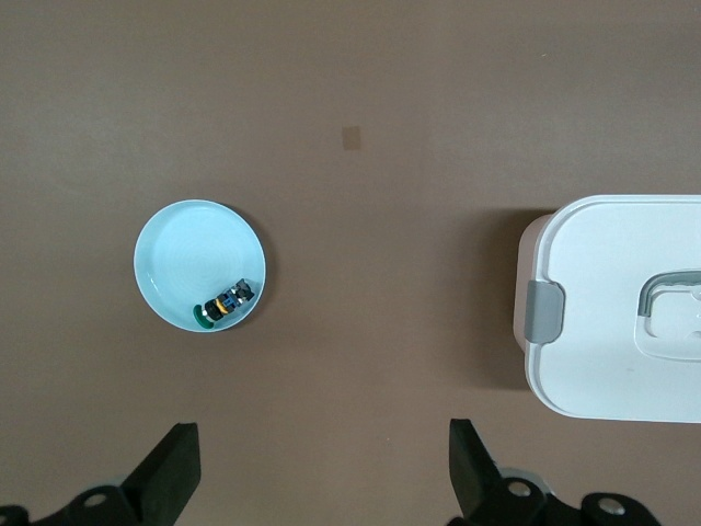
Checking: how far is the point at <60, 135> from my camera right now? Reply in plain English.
The point at <60, 135> has a depth from the camera of 584 mm.
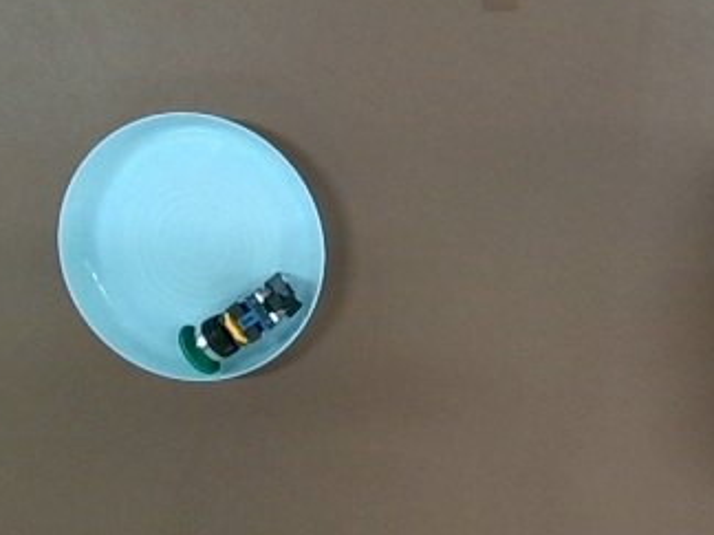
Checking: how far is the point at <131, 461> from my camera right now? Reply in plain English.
The point at <131, 461> has a depth from the camera of 665 mm.
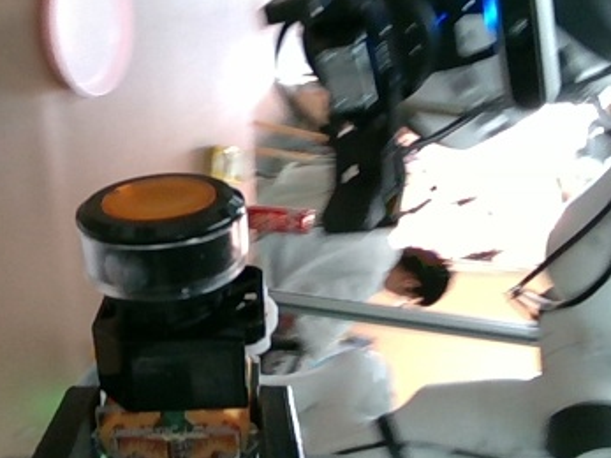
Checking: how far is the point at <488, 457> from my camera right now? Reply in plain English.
The point at <488, 457> has a depth from the camera of 842 mm.
